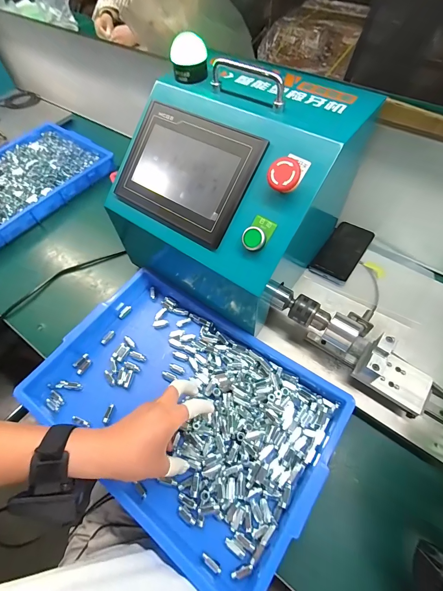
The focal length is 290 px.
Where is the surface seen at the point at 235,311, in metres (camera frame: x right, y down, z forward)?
(0.025, 0.028, 0.528)

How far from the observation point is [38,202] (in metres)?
0.691

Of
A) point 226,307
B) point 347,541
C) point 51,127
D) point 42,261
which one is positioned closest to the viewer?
point 347,541

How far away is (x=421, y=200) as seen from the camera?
67.8cm

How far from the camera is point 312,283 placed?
0.544m

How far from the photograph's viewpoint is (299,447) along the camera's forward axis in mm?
417

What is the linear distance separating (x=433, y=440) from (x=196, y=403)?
33.4 cm

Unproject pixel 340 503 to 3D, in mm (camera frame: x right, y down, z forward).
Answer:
(166, 290, 410)

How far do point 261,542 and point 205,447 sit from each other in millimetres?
127

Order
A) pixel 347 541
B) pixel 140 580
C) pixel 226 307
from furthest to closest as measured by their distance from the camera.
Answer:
pixel 226 307 → pixel 347 541 → pixel 140 580

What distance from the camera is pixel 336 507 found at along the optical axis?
41.1 cm

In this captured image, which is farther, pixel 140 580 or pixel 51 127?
pixel 51 127

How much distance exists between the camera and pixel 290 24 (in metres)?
2.139

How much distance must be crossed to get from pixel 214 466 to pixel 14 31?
1332mm

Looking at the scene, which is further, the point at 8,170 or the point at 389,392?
the point at 8,170

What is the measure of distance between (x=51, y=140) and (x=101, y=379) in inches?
28.43

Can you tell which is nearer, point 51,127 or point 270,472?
point 270,472

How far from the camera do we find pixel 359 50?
1167 millimetres

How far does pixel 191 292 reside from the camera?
56.5 cm

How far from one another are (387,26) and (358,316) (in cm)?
221.9

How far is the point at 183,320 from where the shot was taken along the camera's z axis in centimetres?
53.8

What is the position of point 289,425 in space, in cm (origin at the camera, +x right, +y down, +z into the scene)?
(10.0, 19.1, 43.2)

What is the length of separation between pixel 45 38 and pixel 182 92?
2.773 ft
